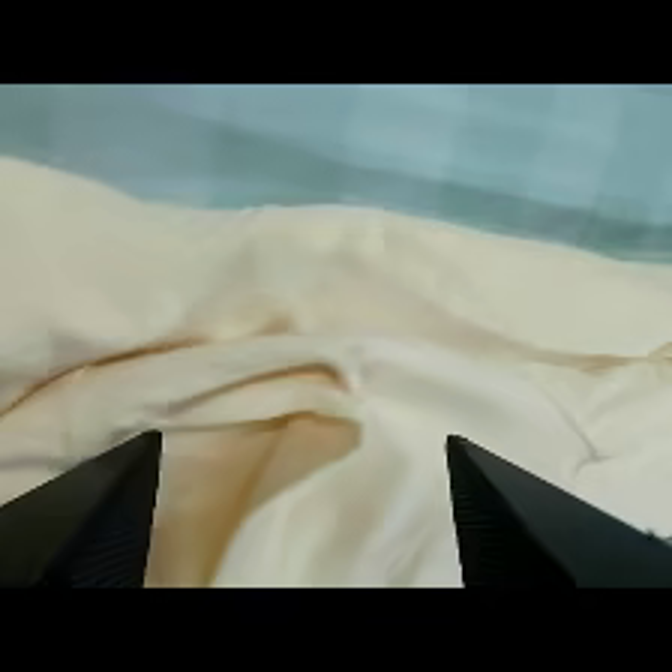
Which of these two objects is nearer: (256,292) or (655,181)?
(256,292)

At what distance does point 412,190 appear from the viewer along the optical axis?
22.7 cm

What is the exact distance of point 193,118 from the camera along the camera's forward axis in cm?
17.9

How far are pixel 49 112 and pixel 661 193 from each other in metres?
0.241

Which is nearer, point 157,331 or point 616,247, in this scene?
point 157,331

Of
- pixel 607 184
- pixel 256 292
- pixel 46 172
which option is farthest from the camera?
pixel 607 184

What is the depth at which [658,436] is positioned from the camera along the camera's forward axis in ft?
1.214

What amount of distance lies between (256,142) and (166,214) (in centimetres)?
3.1

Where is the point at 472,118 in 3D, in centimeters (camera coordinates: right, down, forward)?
(5.0, -7.2, 22.6)

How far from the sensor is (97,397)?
19.8 centimetres

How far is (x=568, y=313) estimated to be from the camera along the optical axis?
0.964 ft

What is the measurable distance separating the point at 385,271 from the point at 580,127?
9.0 cm

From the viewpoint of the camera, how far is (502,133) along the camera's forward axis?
0.236 m

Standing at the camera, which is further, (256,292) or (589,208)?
(589,208)

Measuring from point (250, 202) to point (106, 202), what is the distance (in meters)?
0.040

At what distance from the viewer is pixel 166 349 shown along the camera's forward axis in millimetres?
207

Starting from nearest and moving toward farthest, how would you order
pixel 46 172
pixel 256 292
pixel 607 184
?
1. pixel 46 172
2. pixel 256 292
3. pixel 607 184

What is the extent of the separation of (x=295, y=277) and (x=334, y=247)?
1.5 centimetres

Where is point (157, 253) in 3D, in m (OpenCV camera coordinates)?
(-0.041, -0.025, 0.189)

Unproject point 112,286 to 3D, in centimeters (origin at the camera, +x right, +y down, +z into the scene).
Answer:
(-5.2, -1.6, 18.6)

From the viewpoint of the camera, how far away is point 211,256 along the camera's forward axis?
198mm

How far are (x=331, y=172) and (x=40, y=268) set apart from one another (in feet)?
0.278

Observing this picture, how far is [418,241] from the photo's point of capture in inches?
9.32
